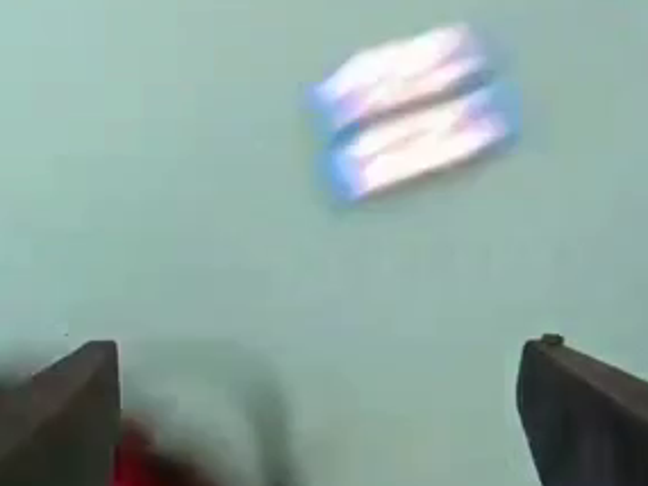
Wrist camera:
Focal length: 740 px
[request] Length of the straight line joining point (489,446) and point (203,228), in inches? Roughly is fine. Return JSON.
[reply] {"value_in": 7}
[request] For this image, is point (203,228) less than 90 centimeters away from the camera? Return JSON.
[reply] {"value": true}
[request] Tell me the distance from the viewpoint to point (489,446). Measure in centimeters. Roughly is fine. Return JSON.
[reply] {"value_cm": 35}
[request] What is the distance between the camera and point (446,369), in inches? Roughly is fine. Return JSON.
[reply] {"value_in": 14}
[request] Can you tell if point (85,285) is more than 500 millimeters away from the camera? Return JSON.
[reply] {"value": false}
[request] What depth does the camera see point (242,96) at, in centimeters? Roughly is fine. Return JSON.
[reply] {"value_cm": 39}
